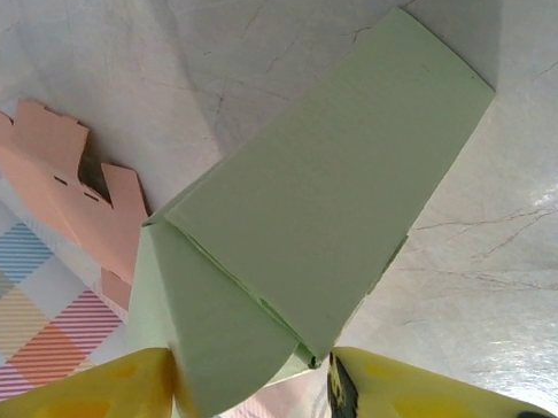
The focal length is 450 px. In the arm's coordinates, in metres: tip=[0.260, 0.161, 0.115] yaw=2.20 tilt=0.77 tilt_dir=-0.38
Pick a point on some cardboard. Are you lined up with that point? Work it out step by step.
Cardboard: pixel (260, 262)
Spot straight below the gripper: (451, 118)
Offset right in the image ~ -0.007 m
Offset up in the image ~ 0.020 m (as if seen from straight overhead; perspective puts the point's pixel below the landing spot)
Image right, in the arm's axes = (cos(yaw), sin(yaw)) = (cos(2.20), sin(2.20)) = (-0.589, 0.808)
Image up, in the arm's axes = (-sin(yaw), cos(yaw)) = (-0.808, -0.589)
Move = offset right * image right + offset up * image up = -0.007 * (-0.589, 0.808) + 0.020 * (-0.808, -0.589) = (-0.012, -0.017) m
New position = tip + move = (0.260, 0.161) + (-0.012, -0.017) = (0.248, 0.144) m
Length of the move = sqrt((-0.012)**2 + (-0.017)**2) = 0.021 m
Lined up (within 0.02 m)? 0.021 >= 0.02, so no
